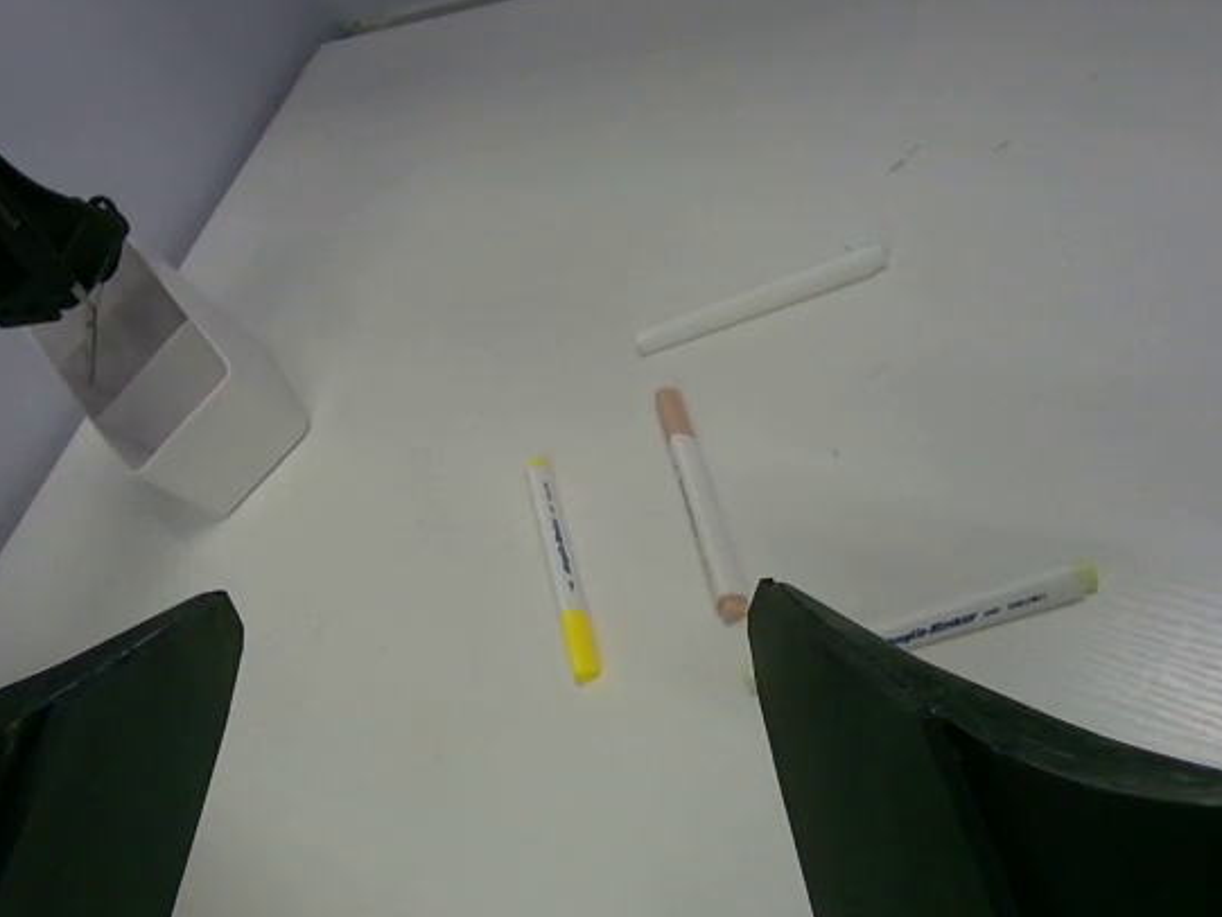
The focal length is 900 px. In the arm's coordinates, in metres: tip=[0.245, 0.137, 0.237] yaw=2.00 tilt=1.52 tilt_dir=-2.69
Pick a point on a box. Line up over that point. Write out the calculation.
Box: pixel (215, 428)
Going straight down, the gripper lands at: (851, 867)
Offset right in the image ≈ -0.304 m
Offset up in the image ≈ 0.283 m
Image right, in the arm's axes = (cos(yaw), sin(yaw)) = (cos(2.00), sin(2.00)) = (-0.416, 0.909)
Image up, in the arm's axes = (-sin(yaw), cos(yaw)) = (-0.909, -0.416)
Move = offset right × image right + offset up × image up = -0.304 × (-0.416, 0.909) + 0.283 × (-0.909, -0.416) = (-0.131, -0.394) m
New position = tip + move = (0.245, 0.137) + (-0.131, -0.394) = (0.114, -0.257) m
Length of the move = √((-0.131)² + (-0.394)²) = 0.415 m
Lined up already (within 0.02 m)? 0.415 ≥ 0.02, so no
